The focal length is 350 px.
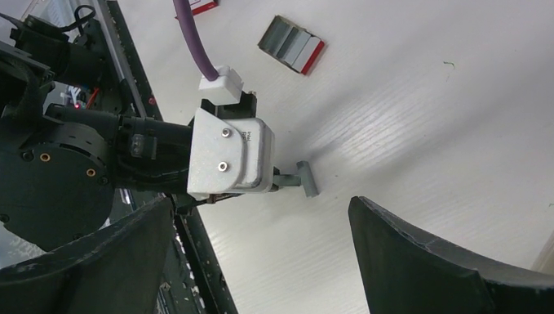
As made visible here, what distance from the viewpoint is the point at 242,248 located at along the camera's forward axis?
38.9 centimetres

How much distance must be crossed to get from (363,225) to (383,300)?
0.03m

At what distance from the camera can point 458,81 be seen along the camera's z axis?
30.2cm

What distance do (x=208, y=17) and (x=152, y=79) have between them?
12.3 cm

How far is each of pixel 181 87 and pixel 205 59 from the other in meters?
0.30

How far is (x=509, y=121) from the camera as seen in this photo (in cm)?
28.1

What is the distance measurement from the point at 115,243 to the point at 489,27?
324mm

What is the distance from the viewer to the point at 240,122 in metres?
0.20

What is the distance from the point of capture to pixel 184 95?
46.4 centimetres

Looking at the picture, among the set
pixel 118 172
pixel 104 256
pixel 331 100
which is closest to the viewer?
pixel 104 256

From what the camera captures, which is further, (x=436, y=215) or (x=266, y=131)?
(x=436, y=215)

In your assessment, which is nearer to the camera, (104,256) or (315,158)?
(104,256)

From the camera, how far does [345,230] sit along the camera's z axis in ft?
1.10

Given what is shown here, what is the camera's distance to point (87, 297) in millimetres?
76

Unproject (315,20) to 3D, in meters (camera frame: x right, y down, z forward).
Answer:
(0.040, -0.144, 0.378)

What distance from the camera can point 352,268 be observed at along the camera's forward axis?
327 millimetres

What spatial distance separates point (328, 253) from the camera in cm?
34.0

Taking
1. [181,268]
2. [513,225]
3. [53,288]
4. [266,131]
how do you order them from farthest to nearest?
[181,268]
[513,225]
[266,131]
[53,288]

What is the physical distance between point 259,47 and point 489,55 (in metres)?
0.22

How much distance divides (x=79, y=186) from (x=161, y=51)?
36.6 centimetres

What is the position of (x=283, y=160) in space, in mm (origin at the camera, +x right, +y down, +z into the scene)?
(7, 4, 376)

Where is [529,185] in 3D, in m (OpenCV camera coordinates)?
(0.189, 0.021, 0.270)

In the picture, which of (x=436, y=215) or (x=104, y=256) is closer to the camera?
(x=104, y=256)
